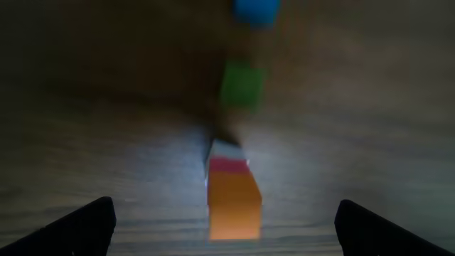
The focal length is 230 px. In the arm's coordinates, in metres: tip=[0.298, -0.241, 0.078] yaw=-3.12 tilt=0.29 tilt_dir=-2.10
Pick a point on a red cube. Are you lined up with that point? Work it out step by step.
Red cube: at (229, 165)
Going straight down, the gripper lands at: (220, 196)
Gap right in the image ≈ 0.008 m
Gap up in the image ≈ 0.002 m
Image right, in the arm's axes = (cos(yaw), sin(yaw)) = (cos(-3.12), sin(-3.12)) = (-1.000, -0.022)
Image up, in the arm's axes = (-sin(yaw), cos(yaw)) = (0.022, -1.000)
Move = gap right × image right + gap up × image up = 0.008 × (-1.000, -0.022) + 0.002 × (0.022, -1.000) = (-0.008, -0.002) m
New position = tip + move = (0.298, -0.241) + (-0.008, -0.002) = (0.290, -0.243) m
Distance to move = √((-0.008)² + (-0.002)²) = 0.008 m
Lined up (within 0.02 m)? 0.008 < 0.02, so yes
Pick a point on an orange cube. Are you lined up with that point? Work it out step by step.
Orange cube: at (234, 206)
Going straight down, the gripper lands at: (220, 196)
Gap right in the image ≈ 0.006 m
Gap up in the image ≈ -0.003 m
Image right, in the arm's axes = (cos(yaw), sin(yaw)) = (cos(-3.12), sin(-3.12)) = (-1.000, -0.022)
Image up, in the arm's axes = (-sin(yaw), cos(yaw)) = (0.022, -1.000)
Move = gap right × image right + gap up × image up = 0.006 × (-1.000, -0.022) + (-0.003) × (0.022, -1.000) = (-0.006, 0.003) m
New position = tip + move = (0.298, -0.241) + (-0.006, 0.003) = (0.292, -0.238) m
Distance to move = √((-0.006)² + 0.003²) = 0.007 m
Lined up (within 0.02 m)? 0.007 < 0.02, so yes
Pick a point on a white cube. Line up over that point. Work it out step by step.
White cube: at (226, 148)
Going straight down, the gripper lands at: (220, 196)
Gap right in the image ≈ 0.009 m
Gap up in the image ≈ 0.004 m
Image right, in the arm's axes = (cos(yaw), sin(yaw)) = (cos(-3.12), sin(-3.12)) = (-1.000, -0.022)
Image up, in the arm's axes = (-sin(yaw), cos(yaw)) = (0.022, -1.000)
Move = gap right × image right + gap up × image up = 0.009 × (-1.000, -0.022) + 0.004 × (0.022, -1.000) = (-0.009, -0.004) m
New position = tip + move = (0.298, -0.241) + (-0.009, -0.004) = (0.289, -0.245) m
Distance to move = √((-0.009)² + (-0.004)²) = 0.010 m
Already lined up (within 0.02 m)? 0.010 < 0.02, so yes
